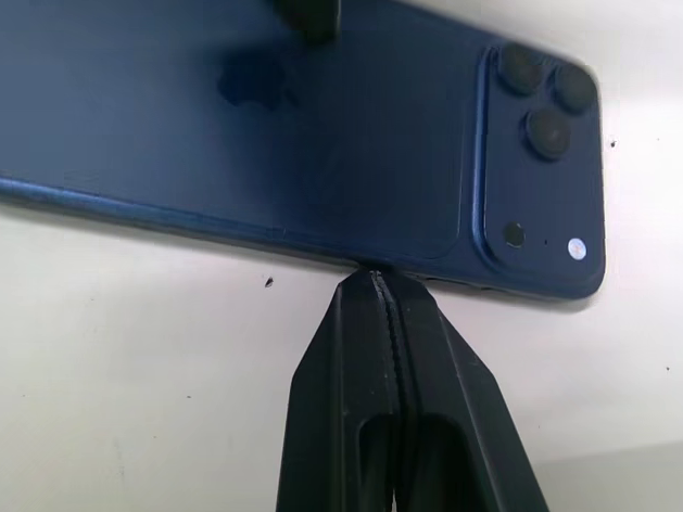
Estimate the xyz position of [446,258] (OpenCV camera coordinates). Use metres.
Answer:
(0.024, 0.001, 0.099)

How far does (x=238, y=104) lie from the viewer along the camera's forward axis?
9.3cm

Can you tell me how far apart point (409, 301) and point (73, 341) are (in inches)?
2.65

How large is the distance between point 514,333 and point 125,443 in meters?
0.092

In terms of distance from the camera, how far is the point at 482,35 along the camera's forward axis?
11.9cm

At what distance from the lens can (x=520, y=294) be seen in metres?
0.107

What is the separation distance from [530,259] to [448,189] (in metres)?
0.026

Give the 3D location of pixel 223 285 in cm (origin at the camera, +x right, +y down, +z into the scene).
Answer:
(-2.6, 0.7, 9.5)

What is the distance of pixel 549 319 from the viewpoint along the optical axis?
113 mm

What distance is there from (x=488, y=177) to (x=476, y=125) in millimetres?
14

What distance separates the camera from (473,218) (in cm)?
10.3

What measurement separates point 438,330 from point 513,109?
7.3cm

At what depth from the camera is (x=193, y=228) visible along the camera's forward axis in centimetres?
8.6

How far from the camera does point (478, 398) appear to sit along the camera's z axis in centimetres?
6.1

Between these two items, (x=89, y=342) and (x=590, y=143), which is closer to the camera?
(x=89, y=342)

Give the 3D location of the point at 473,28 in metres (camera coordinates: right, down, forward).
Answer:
(0.037, -0.063, 0.119)

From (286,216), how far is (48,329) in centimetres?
5.3

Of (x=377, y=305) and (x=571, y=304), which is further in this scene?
(x=571, y=304)

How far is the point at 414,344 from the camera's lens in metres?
0.066

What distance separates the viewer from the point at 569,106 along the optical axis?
0.117 metres
